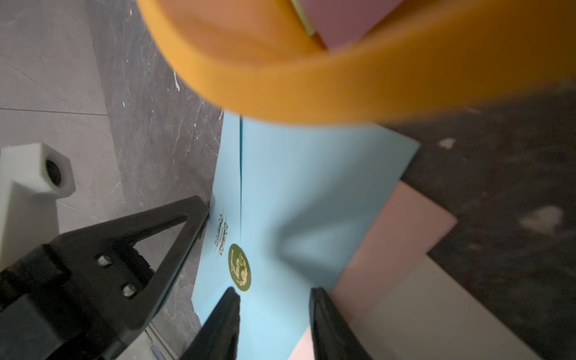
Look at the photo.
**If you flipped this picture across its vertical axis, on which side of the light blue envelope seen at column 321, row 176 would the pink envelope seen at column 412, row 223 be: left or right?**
Left.

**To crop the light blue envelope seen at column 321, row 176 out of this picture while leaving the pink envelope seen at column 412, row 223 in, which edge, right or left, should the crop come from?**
Left.

